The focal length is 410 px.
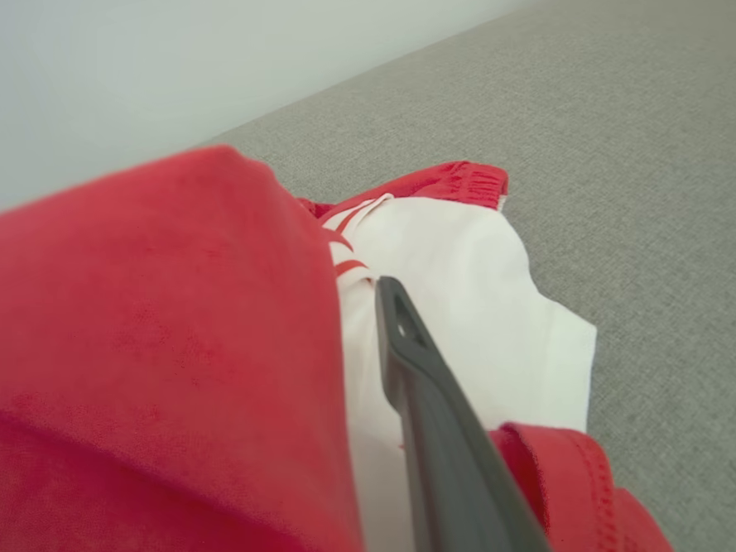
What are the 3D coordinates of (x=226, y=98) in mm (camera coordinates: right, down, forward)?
(-145, -183, 407)

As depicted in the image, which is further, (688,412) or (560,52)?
(560,52)

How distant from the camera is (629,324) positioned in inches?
7.26

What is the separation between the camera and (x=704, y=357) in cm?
17.5

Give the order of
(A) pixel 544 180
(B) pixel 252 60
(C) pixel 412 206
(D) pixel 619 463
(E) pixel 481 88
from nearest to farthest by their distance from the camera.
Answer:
(D) pixel 619 463 < (C) pixel 412 206 < (A) pixel 544 180 < (E) pixel 481 88 < (B) pixel 252 60

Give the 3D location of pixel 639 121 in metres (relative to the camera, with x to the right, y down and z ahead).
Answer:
(0.170, -0.098, 0.275)

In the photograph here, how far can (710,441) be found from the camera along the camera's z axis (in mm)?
155

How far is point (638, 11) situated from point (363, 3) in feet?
0.830

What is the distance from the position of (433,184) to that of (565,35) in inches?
10.18

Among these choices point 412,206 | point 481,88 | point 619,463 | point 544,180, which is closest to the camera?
point 619,463

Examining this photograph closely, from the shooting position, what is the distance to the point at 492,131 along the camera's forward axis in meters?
0.276

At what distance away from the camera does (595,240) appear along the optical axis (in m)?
0.214

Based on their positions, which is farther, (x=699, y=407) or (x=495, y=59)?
(x=495, y=59)

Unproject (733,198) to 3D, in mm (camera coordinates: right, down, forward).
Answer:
(190, -41, 230)

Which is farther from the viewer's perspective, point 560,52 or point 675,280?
point 560,52

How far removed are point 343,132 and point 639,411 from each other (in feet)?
0.753

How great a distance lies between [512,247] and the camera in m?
0.178

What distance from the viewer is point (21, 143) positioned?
32.3 centimetres

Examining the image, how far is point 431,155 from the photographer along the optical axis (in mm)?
264

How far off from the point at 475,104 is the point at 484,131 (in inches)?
1.32

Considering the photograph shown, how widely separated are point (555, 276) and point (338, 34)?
36.2 centimetres

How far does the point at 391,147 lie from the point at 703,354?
0.191m

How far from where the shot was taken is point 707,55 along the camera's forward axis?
329 millimetres
